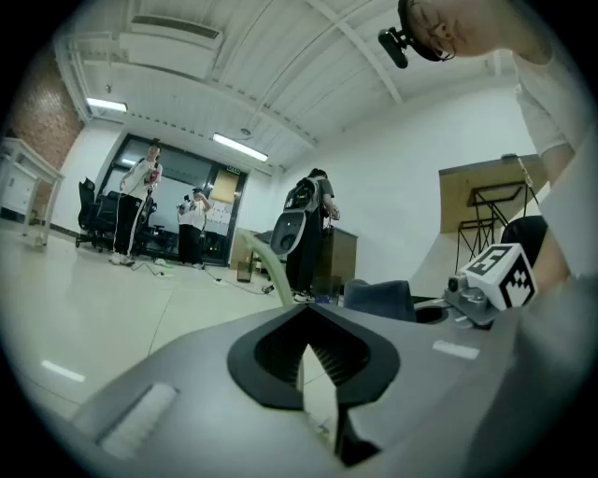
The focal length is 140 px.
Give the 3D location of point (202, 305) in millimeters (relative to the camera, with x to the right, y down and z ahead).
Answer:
(-630, 433, 719)

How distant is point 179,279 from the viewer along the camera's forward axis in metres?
1.13

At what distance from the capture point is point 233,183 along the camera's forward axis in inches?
127.79

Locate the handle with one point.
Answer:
(274,268)

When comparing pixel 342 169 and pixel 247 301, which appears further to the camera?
pixel 342 169

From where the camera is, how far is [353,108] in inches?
70.46

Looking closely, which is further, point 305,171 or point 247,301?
point 305,171

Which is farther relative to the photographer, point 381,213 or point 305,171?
point 305,171

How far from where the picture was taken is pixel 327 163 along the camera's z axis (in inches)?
90.47

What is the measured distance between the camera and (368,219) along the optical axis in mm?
1560

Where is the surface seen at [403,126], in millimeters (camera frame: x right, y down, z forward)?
(1308, -1449, 1333)

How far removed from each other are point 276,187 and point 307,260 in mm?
2781

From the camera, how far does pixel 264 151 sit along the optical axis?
304.6 centimetres

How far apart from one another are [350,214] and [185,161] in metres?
3.83

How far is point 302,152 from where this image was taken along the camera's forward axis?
297.5 centimetres

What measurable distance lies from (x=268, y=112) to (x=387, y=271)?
298.0cm

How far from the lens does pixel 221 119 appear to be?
2.08 m

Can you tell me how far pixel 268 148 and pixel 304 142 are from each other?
971 mm
